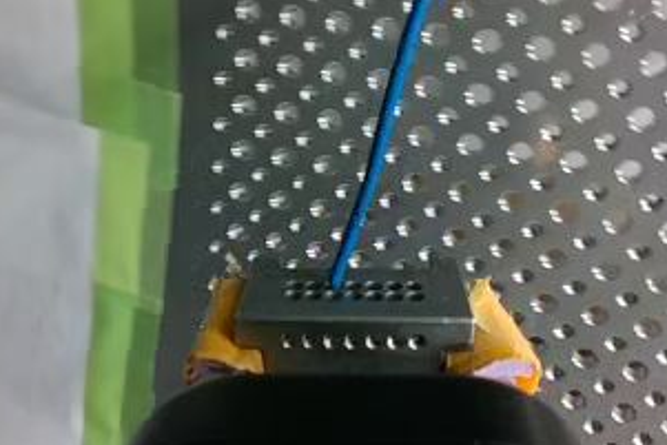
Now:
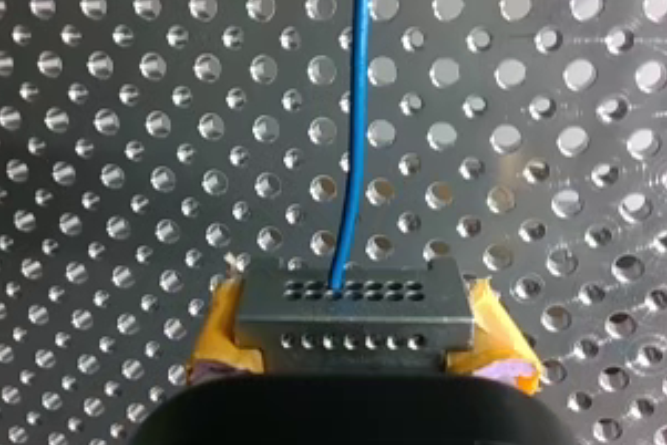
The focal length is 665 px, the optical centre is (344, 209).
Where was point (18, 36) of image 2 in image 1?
[310, 45]
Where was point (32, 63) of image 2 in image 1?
[318, 69]
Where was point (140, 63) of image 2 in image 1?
[416, 82]
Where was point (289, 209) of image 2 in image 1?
[524, 221]
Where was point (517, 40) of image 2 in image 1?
out of view
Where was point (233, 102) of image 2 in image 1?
[492, 125]
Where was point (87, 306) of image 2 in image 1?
hidden
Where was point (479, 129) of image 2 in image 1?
out of view
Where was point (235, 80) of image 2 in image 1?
[500, 107]
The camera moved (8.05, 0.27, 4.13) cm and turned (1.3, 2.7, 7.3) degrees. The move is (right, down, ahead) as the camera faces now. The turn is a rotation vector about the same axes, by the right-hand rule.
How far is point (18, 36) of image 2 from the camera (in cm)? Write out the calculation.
Same point in image 1: (310, 45)
Lens distortion: small
Without the rotation = (310, 45) rotated by (-1.3, -2.7, -7.3) degrees = (259, 68)
Shift in x = 259 - 18 = 241 px
Pixels from centre = 259 - 344 = -85 px
Depth = (focal length * move right - pixels from centre * move ahead) / shift = (665 * 8.05 - (-85) * 4.13) / 241 = (5353.25 - (-351.05)) / 241 = 5704.3 / 241 = 23.7 cm
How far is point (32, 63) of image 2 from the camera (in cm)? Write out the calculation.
Same point in image 1: (318, 69)
Lens distortion: small
Without the rotation = (318, 69) rotated by (-1.3, -2.7, -7.3) degrees = (270, 91)
Shift in x = 270 - 32 = 238 px
Pixels from centre = 270 - 344 = -74 px
Depth = (focal length * move right - pixels from centre * move ahead) / shift = (665 * 8.05 - (-74) * 4.13) / 238 = (5353.25 - (-305.62)) / 238 = 5658.87 / 238 = 23.8 cm
